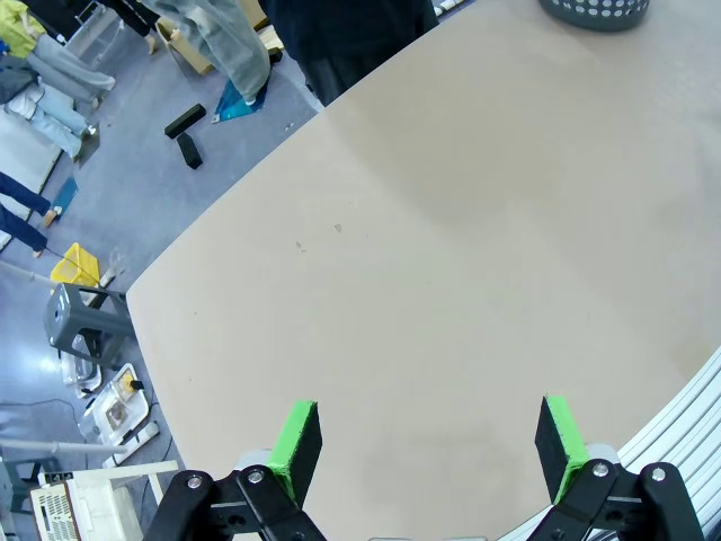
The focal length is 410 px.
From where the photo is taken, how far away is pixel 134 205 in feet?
6.868

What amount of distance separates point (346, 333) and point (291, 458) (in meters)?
0.363

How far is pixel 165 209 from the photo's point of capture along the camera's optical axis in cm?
196.7

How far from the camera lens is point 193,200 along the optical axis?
6.220 ft

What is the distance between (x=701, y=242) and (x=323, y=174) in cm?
48.5

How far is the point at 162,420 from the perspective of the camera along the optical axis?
1546 millimetres

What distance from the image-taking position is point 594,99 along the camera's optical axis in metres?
0.428

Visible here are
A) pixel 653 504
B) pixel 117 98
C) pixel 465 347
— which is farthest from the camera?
pixel 117 98

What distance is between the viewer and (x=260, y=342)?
0.502 metres

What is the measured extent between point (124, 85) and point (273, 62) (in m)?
1.644

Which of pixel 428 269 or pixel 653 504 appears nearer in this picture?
pixel 653 504

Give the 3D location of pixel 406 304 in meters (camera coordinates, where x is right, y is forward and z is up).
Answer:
(0.051, 0.448, -0.032)

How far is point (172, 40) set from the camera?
209.5cm

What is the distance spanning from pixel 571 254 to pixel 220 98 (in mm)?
2195

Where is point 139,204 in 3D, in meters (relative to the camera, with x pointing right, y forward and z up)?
(-1.267, 2.082, 0.409)

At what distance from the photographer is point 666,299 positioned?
1.123 feet

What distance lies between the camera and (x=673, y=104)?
1.262ft

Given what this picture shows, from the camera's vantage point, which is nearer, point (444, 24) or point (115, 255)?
point (444, 24)

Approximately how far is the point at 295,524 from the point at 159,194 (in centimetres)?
228.4

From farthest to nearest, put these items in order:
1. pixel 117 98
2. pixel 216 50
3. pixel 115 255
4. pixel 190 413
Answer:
pixel 117 98 > pixel 115 255 > pixel 216 50 > pixel 190 413

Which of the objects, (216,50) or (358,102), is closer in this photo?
(358,102)

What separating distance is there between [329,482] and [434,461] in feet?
0.405

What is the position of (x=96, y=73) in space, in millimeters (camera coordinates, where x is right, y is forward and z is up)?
(-2211, 2607, 1694)
